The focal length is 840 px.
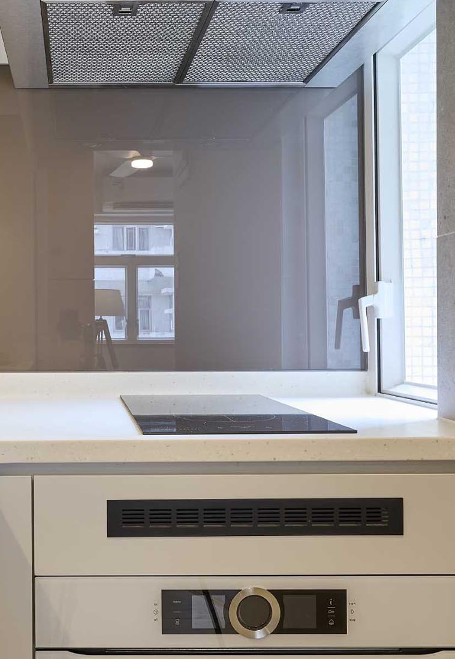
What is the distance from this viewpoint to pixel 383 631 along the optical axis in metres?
1.32

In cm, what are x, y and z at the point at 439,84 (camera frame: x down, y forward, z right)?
(-44, 158, 37)

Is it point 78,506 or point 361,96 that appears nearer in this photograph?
point 78,506

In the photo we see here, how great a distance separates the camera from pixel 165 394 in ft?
6.39

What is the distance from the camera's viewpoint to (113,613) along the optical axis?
49.4 inches

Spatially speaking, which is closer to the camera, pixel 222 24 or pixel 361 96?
pixel 222 24

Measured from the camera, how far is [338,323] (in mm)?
2052

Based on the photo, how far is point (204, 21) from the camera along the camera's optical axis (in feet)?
5.22

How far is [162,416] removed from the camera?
1.53m

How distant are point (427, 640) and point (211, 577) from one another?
0.35 metres

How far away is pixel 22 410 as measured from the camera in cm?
160

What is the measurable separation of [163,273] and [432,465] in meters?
0.87

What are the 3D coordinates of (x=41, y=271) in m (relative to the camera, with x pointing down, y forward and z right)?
(-0.13, 1.93, -0.44)

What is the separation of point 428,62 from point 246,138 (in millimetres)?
428

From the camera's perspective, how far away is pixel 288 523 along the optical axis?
1294mm

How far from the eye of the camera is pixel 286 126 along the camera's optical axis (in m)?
2.05

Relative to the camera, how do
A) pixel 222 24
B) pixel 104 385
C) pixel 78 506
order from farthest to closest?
pixel 104 385 > pixel 222 24 > pixel 78 506

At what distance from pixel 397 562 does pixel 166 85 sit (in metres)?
1.20

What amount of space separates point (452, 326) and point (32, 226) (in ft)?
3.16

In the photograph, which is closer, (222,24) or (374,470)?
(374,470)

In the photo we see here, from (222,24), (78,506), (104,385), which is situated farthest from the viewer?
(104,385)

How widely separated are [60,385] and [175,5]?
0.86 meters

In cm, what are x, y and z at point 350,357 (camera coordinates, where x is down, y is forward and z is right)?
(7, 205, 28)
